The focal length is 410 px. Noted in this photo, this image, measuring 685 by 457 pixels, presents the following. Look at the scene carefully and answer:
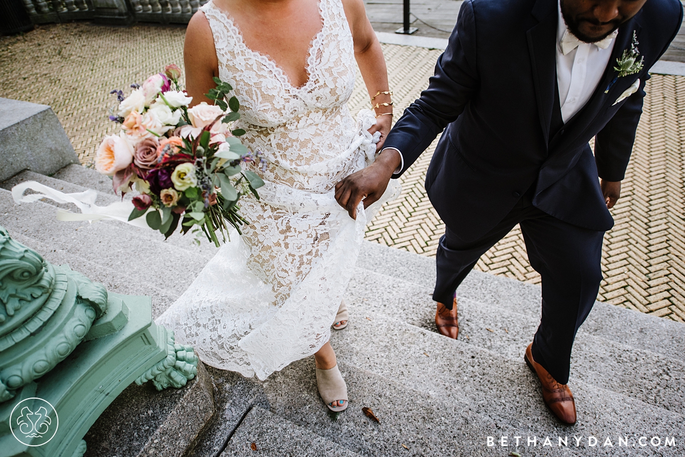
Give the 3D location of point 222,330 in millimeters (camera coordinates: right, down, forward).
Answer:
(-621, 530, 2154)

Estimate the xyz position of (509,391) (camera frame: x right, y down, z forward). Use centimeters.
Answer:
(94, 92, 234)

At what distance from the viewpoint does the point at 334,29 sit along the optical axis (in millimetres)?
1904

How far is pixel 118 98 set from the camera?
1481 millimetres

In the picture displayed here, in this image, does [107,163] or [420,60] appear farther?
[420,60]

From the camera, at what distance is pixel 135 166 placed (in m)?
1.33

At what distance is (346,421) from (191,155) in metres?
1.50

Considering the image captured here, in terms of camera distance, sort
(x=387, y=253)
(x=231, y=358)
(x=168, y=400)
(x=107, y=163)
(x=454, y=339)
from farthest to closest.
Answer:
(x=387, y=253)
(x=454, y=339)
(x=231, y=358)
(x=168, y=400)
(x=107, y=163)

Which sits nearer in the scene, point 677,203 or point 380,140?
point 380,140

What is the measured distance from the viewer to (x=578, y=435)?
2.13 m

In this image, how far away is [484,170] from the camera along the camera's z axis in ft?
6.72

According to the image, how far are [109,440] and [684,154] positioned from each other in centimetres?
634

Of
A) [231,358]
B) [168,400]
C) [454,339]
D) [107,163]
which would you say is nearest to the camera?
[107,163]

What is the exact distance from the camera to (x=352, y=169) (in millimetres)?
2146

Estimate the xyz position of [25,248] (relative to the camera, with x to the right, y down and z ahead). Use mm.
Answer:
(-969, 60, 1268)

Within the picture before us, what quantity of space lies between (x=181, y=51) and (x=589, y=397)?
10.3 meters

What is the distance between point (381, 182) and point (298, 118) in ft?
1.58

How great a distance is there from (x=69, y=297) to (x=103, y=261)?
185 centimetres

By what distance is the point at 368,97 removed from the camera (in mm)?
7062

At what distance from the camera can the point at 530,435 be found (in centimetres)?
203

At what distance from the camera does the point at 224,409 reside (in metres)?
1.99

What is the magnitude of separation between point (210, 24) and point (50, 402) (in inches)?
60.2

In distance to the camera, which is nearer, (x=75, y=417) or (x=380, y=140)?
(x=75, y=417)
